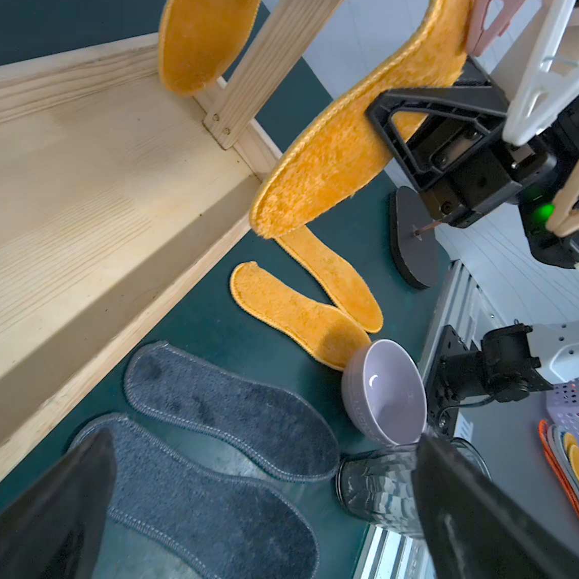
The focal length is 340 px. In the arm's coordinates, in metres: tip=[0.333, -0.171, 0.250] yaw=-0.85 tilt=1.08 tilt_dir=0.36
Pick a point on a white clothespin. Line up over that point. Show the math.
White clothespin: at (547, 91)
Going straight down, the gripper lands at: (99, 462)
Error right in the picture ≈ 0.123 m
Error up in the picture ≈ 0.153 m
Picture right, in the arm's axes = (cos(yaw), sin(yaw)) = (cos(-0.85), sin(-0.85)) = (0.660, -0.751)
Picture up, in the arm's axes = (-sin(yaw), cos(yaw)) = (0.751, 0.660)
Move = error right * picture right + error up * picture up = 0.123 * (0.660, -0.751) + 0.153 * (0.751, 0.660) = (0.196, 0.009) m
New position = tip + move = (0.333, -0.171) + (0.196, 0.009) = (0.529, -0.162) m
Distance to move = sqrt(0.196^2 + 0.009^2) = 0.196 m
Lined up already (within 0.02 m)? 0.196 >= 0.02, so no
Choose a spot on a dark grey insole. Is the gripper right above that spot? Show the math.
Dark grey insole: at (178, 389)
Going straight down, the gripper lands at: (99, 462)
Error right in the picture ≈ 0.055 m
Error up in the picture ≈ 0.055 m
Picture right, in the arm's axes = (cos(yaw), sin(yaw)) = (cos(-0.85), sin(-0.85)) = (0.660, -0.751)
Picture up, in the arm's axes = (-sin(yaw), cos(yaw)) = (0.751, 0.660)
Move = error right * picture right + error up * picture up = 0.055 * (0.660, -0.751) + 0.055 * (0.751, 0.660) = (0.078, -0.005) m
New position = tip + move = (0.333, -0.171) + (0.078, -0.005) = (0.411, -0.176) m
Distance to move = sqrt(0.078^2 + (-0.005)^2) = 0.078 m
Lined up (within 0.02 m)? 0.078 >= 0.02, so no
